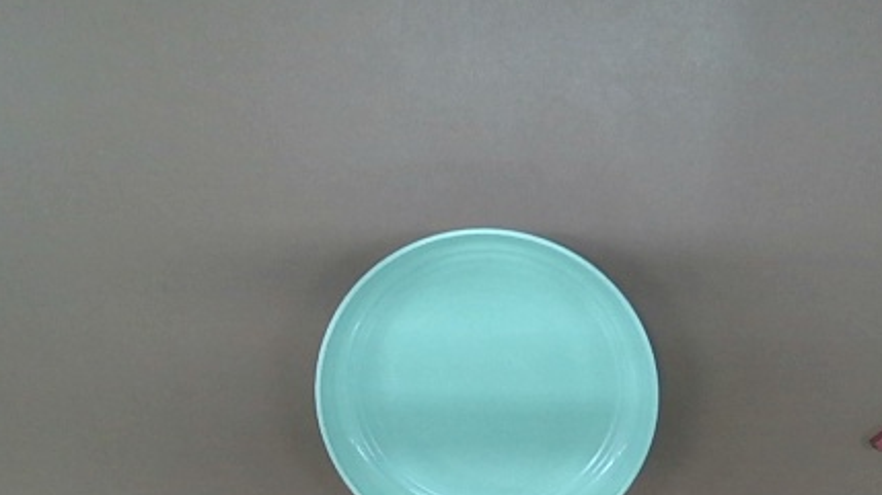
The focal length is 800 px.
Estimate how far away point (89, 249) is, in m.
0.47
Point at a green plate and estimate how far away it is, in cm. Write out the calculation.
Pixel: (486, 387)
Endpoints: (317, 393), (656, 393)
Size in pixels = 656 - 317 = 339 px
Physical size ≈ 19.6 cm
Distance from the camera = focal length · physical size / size in pixels = 800 · 19.6 / 339 = 46.3 cm
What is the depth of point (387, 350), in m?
0.47
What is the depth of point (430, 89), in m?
0.44
